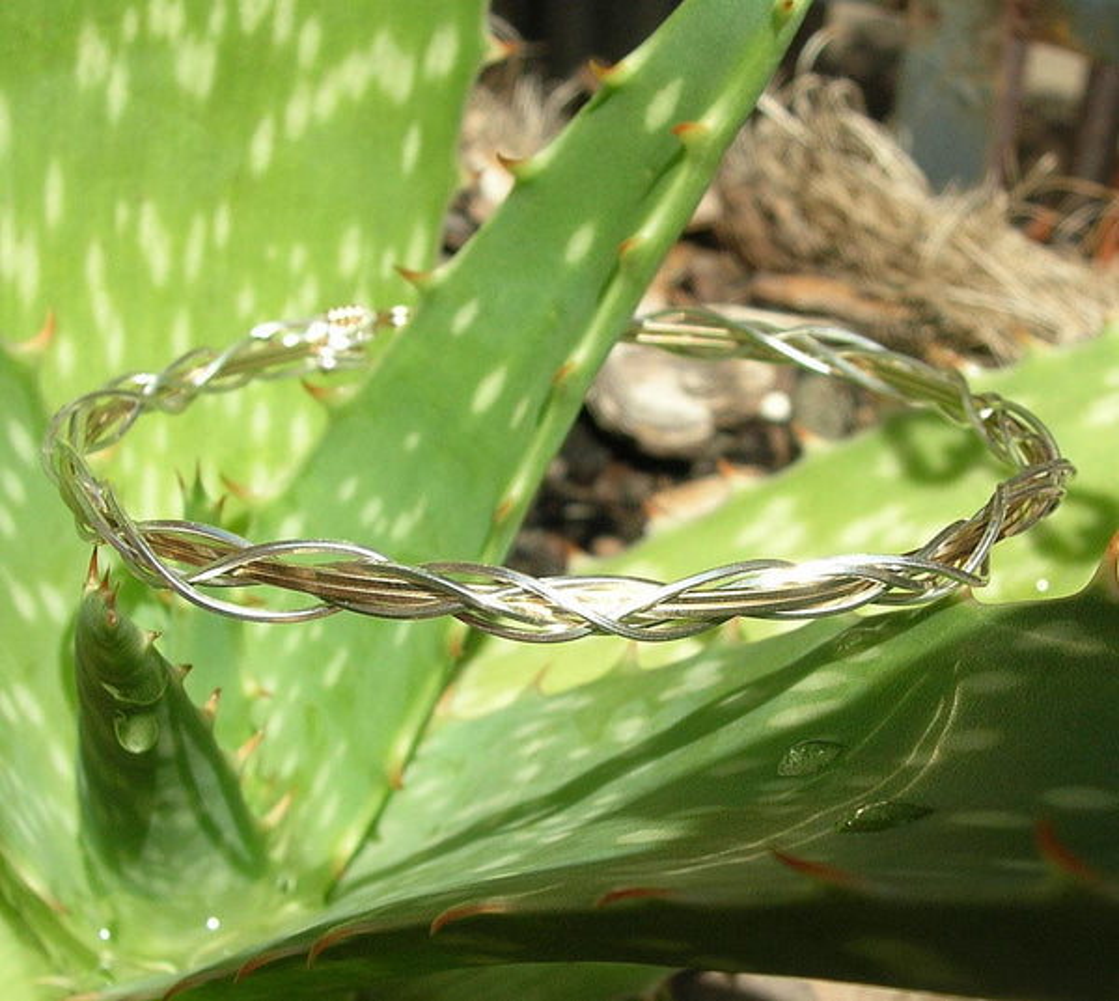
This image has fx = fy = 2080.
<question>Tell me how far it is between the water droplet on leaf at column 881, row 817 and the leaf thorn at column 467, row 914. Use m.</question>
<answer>0.022m.</answer>
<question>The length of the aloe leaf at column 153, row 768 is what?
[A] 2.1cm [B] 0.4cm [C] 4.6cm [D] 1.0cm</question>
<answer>A</answer>
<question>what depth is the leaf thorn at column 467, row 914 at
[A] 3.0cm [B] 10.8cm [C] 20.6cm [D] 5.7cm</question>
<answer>B</answer>
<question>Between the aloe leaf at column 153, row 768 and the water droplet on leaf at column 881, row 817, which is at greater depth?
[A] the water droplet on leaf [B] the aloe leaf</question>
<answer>B</answer>
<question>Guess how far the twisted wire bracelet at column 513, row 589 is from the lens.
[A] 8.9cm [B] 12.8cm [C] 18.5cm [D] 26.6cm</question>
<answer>B</answer>
